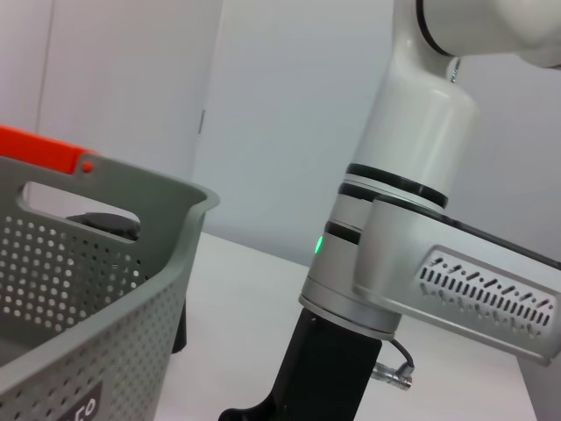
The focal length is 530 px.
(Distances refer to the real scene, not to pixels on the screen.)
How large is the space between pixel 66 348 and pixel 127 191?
8.61 inches

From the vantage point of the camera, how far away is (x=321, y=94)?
87.8 cm

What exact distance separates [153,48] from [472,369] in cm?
59.9

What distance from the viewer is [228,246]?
892 mm

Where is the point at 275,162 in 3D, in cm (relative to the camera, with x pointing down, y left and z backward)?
(-8.9, -0.2, -92.0)

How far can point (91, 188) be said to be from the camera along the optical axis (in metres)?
0.435

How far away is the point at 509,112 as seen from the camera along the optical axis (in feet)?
2.647

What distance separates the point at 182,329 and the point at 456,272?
0.948 ft

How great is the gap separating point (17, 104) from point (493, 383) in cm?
61.9

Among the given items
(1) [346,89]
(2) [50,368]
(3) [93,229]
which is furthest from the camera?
(1) [346,89]

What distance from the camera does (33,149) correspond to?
440mm

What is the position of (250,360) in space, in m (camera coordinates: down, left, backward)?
(0.151, 0.025, -0.550)

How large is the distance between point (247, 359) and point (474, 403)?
25.4cm

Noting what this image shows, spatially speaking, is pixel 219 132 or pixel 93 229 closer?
pixel 93 229

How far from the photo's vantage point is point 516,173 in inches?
32.20

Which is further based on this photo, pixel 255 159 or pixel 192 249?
pixel 255 159

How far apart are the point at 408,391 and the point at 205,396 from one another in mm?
229

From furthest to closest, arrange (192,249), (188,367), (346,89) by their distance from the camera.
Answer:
(346,89)
(188,367)
(192,249)

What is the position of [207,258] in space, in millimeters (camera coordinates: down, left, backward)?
(68, 102, -812)

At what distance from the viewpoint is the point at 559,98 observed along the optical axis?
785 mm

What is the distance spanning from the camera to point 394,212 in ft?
0.970

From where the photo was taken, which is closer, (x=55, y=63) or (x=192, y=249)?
(x=192, y=249)

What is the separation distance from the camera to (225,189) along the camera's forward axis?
37.57 inches
